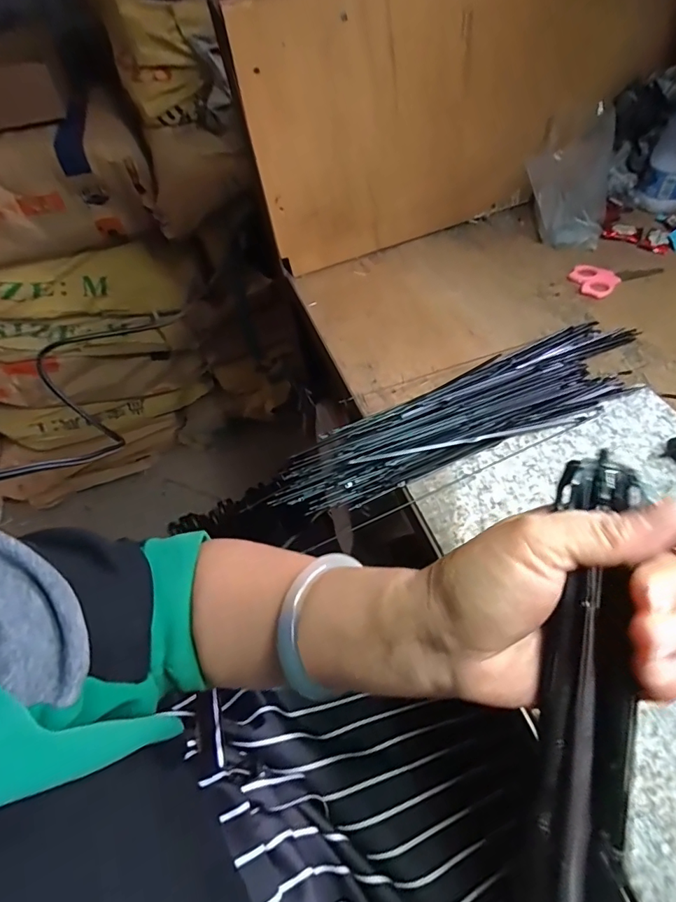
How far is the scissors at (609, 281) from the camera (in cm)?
57.7
